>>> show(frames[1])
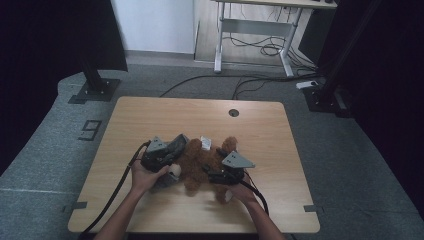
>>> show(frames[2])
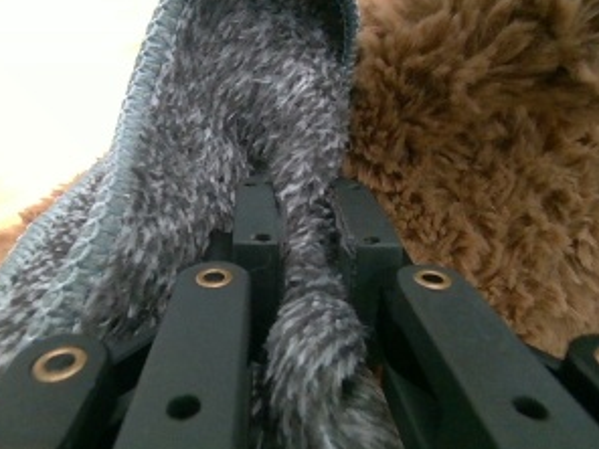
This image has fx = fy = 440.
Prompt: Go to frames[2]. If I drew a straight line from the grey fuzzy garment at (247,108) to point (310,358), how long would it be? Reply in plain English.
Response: The Euclidean distance from the grey fuzzy garment at (247,108) to point (310,358) measures 72 mm.

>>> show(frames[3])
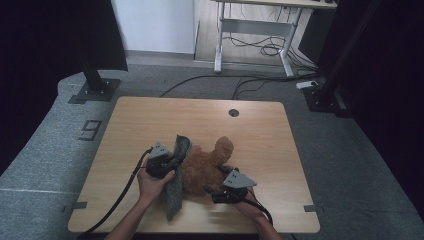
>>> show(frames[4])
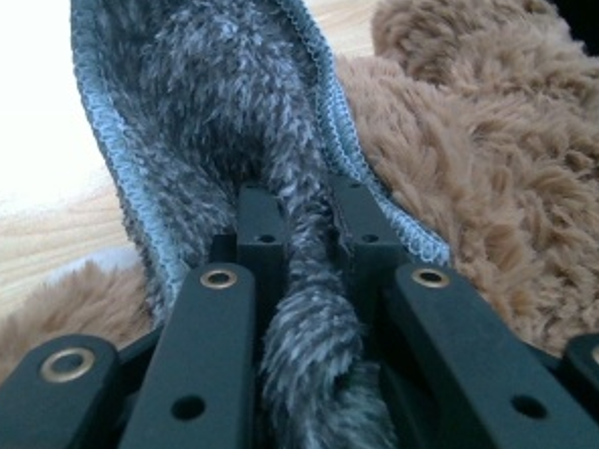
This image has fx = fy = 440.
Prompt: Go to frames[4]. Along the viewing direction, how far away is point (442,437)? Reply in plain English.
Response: The camera's distance to point (442,437) comes out to 61 mm.

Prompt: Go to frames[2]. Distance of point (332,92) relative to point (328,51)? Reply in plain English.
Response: The distance of point (328,51) from point (332,92) is about 14 mm.

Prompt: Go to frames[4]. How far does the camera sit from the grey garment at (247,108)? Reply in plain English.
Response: The grey garment at (247,108) appears at a camera distance of 123 mm.

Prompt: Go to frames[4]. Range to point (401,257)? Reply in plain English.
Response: Relative to the camera, point (401,257) sits at a depth of 86 mm.

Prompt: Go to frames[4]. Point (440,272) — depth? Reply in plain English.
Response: The camera is separated from point (440,272) by 81 mm.

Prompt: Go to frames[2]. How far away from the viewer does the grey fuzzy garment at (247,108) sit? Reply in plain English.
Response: The distance from the camera to the grey fuzzy garment at (247,108) is 120 mm.

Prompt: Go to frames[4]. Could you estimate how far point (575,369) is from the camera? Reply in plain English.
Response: Point (575,369) has a depth from the camera of 63 mm.

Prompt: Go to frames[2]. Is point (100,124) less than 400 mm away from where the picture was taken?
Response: Yes.

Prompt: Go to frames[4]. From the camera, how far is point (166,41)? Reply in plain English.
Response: The range from the camera to point (166,41) is 128 mm.

